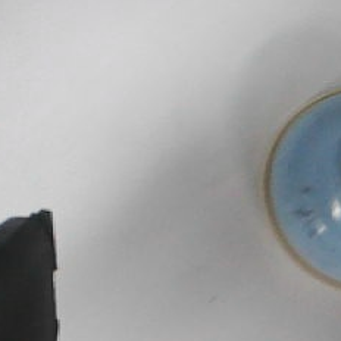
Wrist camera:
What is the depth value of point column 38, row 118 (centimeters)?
23.2 centimetres
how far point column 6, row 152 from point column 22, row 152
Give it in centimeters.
0.5 centimetres
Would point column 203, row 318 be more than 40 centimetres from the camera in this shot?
no
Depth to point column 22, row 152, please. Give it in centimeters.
23.2 centimetres
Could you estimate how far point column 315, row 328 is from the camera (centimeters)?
22.1 centimetres
